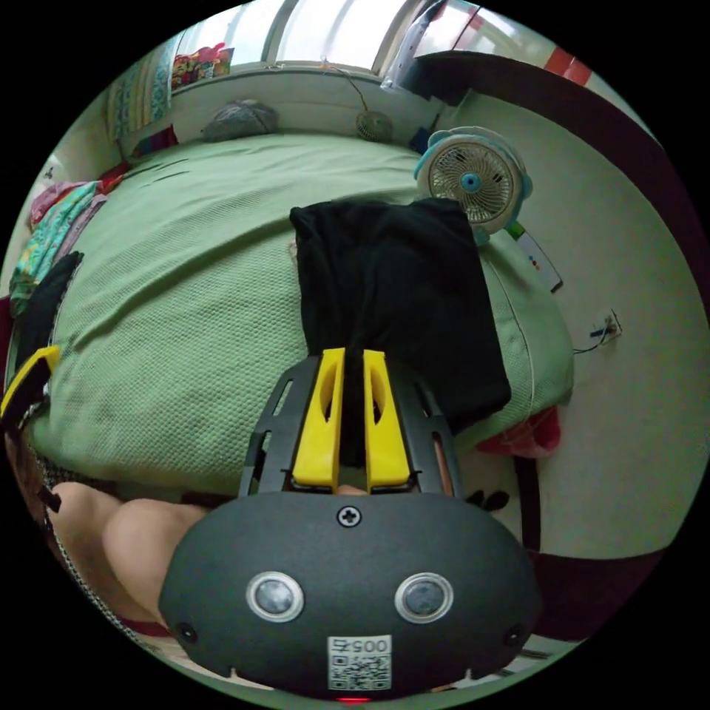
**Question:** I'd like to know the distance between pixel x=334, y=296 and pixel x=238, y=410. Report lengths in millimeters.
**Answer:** 175

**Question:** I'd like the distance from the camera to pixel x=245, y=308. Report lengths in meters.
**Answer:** 0.27

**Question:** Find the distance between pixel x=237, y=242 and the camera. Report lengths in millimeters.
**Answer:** 286

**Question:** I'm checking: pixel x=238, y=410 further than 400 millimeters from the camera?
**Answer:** no

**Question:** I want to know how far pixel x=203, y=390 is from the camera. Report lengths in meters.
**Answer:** 0.22

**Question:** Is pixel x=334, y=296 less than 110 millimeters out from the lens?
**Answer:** no

